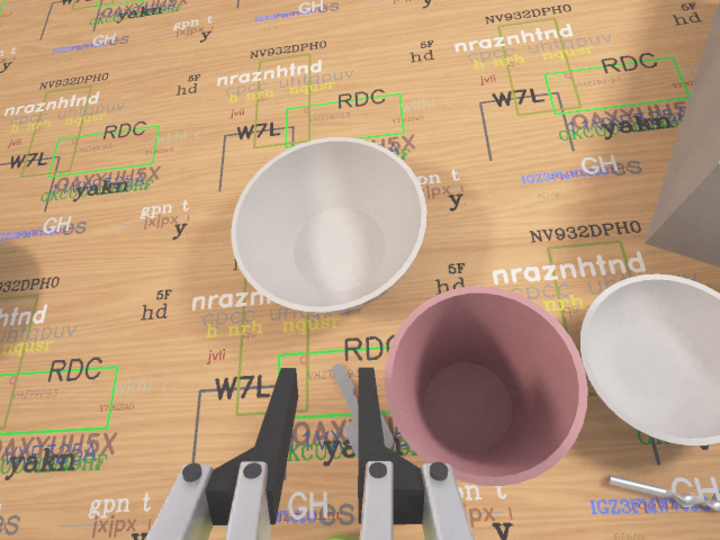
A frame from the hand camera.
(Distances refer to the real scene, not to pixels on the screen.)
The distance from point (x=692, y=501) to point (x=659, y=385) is 2 in.
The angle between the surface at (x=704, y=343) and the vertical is 44 degrees.
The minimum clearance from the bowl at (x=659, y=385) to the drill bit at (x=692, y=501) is 1 in.
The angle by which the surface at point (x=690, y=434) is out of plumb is 23 degrees.
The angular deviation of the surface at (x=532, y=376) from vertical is 8 degrees.
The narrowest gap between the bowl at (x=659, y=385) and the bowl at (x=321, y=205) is 4 in.
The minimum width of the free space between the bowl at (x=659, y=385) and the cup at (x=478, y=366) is 1 in.
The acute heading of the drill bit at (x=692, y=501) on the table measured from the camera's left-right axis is 14 degrees.
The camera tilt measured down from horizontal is 65 degrees.
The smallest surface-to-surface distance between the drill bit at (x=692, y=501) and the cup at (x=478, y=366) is 2 in.
